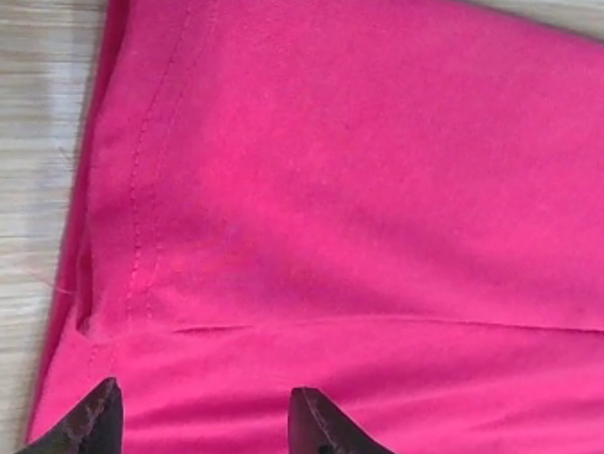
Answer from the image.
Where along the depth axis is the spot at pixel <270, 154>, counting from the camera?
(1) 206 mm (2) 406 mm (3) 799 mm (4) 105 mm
1
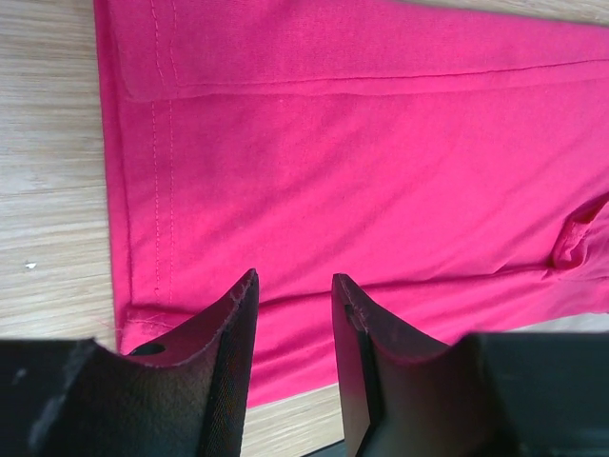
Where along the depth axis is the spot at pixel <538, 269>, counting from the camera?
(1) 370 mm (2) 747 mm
1
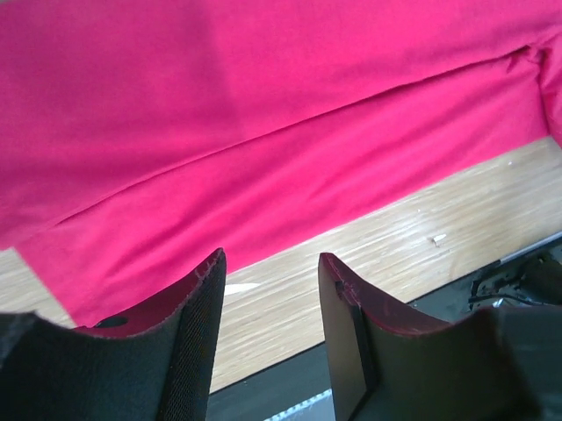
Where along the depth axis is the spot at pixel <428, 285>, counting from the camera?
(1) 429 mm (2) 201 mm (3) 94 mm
1
